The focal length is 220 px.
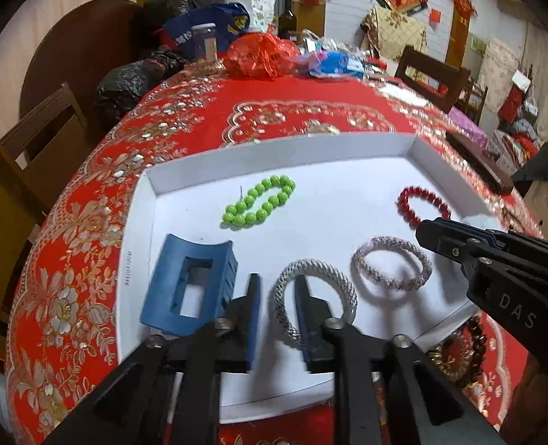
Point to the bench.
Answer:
(79,267)

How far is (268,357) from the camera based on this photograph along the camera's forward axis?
11.9 cm

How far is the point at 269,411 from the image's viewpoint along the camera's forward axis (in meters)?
0.08

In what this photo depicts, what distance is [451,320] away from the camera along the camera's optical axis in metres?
0.12

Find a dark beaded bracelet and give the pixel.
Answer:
[456,351]

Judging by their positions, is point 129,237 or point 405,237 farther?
point 405,237

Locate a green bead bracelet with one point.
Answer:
(260, 205)

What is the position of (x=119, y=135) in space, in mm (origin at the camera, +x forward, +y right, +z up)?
(330, -294, 168)

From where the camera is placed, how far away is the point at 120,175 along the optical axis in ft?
0.80

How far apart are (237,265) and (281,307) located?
4.4 centimetres

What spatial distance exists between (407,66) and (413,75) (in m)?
2.19

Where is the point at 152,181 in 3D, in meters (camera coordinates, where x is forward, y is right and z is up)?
(0.199, -0.122, 0.042)

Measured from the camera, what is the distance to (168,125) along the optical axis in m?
0.33

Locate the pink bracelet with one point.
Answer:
(390, 264)

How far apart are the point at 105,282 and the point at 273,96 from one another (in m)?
0.42

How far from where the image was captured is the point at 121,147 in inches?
11.69

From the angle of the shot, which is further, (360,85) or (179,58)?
(179,58)

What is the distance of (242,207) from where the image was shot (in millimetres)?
187

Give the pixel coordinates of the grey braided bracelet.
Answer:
(315,267)

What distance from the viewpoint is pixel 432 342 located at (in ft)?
0.32

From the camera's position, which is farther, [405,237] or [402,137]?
[402,137]

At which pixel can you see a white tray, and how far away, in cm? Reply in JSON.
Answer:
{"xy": [279, 151], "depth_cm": 22.1}

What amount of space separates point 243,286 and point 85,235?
192 millimetres
